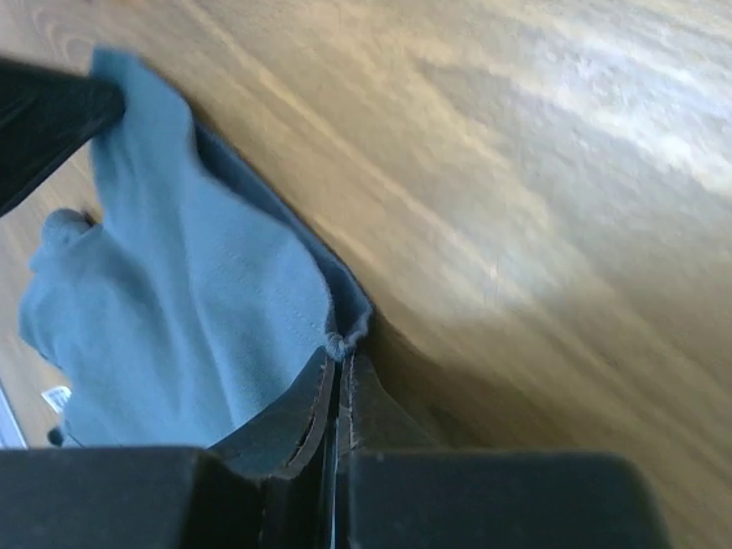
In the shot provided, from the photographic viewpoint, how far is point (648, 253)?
0.312 feet

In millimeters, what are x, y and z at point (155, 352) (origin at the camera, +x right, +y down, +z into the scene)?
(-87, 32, 210)

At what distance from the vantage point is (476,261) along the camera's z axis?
0.12 meters

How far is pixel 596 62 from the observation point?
96 millimetres

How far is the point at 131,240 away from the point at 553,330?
0.604ft

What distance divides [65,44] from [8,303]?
0.876 ft

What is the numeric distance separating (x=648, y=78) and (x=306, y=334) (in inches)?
4.10

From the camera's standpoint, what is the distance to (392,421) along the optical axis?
0.287 feet

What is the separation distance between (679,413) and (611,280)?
2.8cm

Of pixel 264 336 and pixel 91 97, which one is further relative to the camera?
pixel 91 97

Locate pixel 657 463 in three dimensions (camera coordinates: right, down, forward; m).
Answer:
(0.057, 0.037, 0.099)

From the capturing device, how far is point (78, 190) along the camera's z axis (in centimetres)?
27.9

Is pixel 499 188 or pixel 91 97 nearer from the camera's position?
pixel 499 188

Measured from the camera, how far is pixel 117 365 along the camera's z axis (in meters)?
0.23

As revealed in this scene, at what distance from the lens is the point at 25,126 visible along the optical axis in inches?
7.31

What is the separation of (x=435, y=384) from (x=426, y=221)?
4.2 centimetres

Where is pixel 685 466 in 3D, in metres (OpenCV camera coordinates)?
(0.061, 0.036, 0.096)

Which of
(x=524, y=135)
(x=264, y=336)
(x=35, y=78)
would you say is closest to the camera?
(x=524, y=135)

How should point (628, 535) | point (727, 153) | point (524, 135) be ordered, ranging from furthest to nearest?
point (524, 135)
point (727, 153)
point (628, 535)

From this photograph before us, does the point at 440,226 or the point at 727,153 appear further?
the point at 440,226

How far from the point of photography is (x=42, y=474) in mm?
32

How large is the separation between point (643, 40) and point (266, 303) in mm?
119

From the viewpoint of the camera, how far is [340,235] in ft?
0.48
